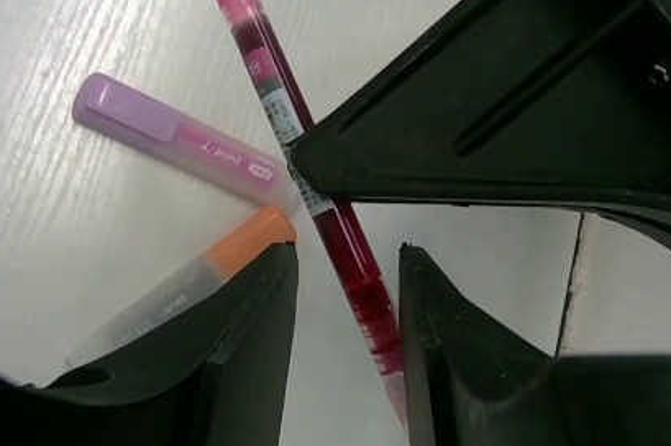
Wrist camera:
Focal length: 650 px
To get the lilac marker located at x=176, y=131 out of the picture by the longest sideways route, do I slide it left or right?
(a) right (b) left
(a)
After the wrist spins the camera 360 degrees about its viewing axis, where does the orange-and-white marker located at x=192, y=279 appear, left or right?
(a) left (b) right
(a)
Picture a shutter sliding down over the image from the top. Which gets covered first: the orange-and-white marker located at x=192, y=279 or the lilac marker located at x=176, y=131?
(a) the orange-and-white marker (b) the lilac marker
(b)
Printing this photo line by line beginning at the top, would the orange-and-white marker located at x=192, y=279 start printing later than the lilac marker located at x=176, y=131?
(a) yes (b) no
(a)
